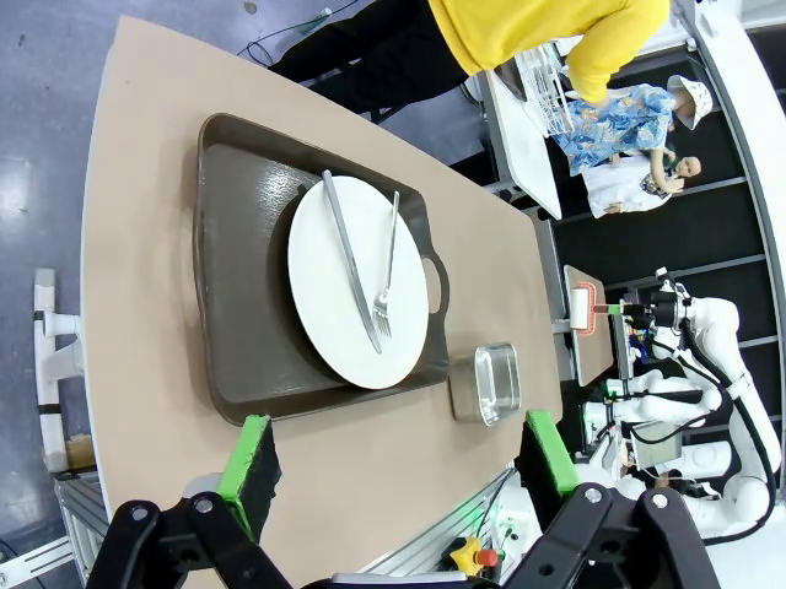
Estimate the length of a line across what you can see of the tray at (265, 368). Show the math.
Real span ≈ 28.1 cm
Edge pixels: (304, 144), (337, 405)
Span in the image = √((337 − 304)² + (405 − 144)²) = 263 px
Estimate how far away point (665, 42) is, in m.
3.292
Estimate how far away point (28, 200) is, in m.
0.879
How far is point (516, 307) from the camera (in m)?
1.001
